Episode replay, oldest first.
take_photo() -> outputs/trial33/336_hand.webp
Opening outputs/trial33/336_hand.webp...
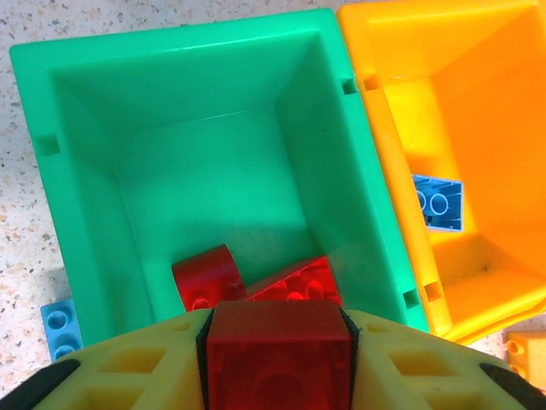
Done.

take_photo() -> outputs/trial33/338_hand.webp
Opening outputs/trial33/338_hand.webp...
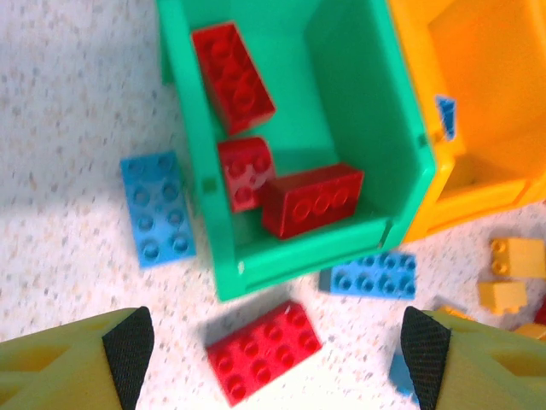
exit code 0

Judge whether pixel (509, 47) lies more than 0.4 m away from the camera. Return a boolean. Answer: false
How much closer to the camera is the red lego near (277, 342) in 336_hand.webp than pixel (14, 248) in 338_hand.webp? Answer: 0.111 m
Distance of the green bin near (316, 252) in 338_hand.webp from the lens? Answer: 0.188 m
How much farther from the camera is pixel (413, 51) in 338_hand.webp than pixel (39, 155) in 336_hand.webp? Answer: 0.071 m
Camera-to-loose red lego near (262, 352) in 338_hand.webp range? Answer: 0.193 m
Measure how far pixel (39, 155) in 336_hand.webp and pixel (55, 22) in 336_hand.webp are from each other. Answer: 0.126 m
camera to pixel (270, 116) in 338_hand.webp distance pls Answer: 0.214 m
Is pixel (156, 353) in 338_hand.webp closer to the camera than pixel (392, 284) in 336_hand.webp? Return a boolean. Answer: false
